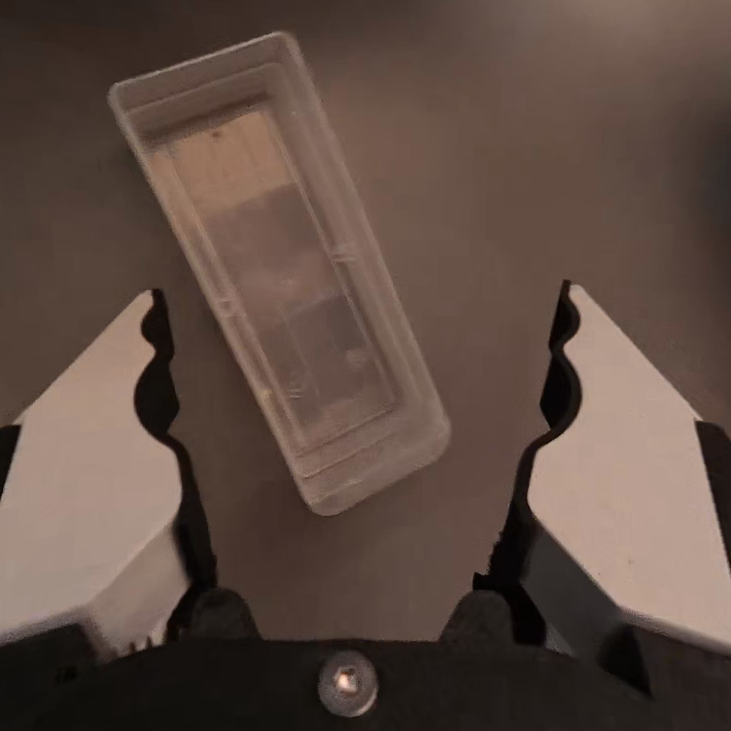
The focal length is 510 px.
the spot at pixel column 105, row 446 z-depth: 83 mm
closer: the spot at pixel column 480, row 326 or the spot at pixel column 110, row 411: the spot at pixel column 110, row 411
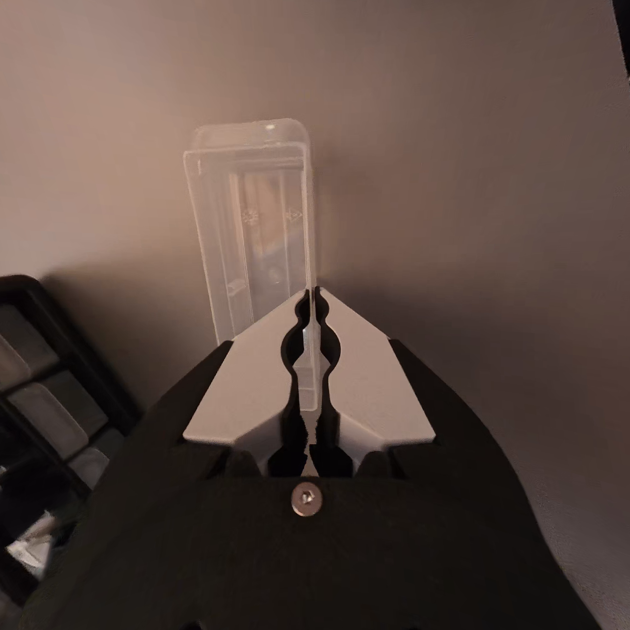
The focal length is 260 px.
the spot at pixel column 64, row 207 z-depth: 186 mm
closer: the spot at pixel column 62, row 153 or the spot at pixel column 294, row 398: the spot at pixel column 294, row 398
